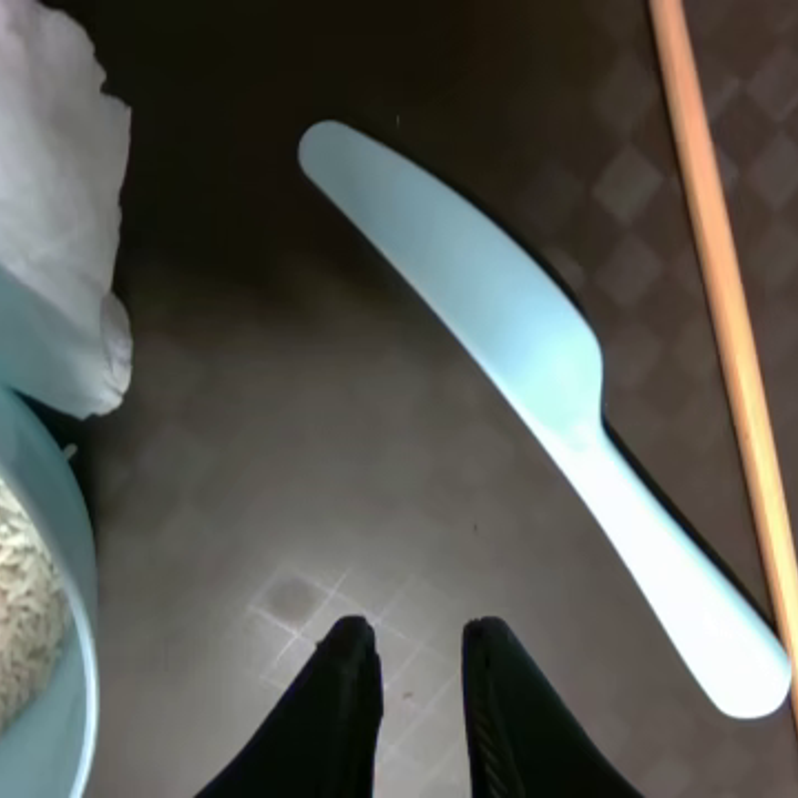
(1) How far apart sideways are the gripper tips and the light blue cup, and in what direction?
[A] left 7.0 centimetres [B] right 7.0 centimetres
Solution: A
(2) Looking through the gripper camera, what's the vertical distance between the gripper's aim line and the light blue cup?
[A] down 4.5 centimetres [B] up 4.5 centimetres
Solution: A
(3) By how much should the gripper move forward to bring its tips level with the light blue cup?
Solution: 1.7 centimetres
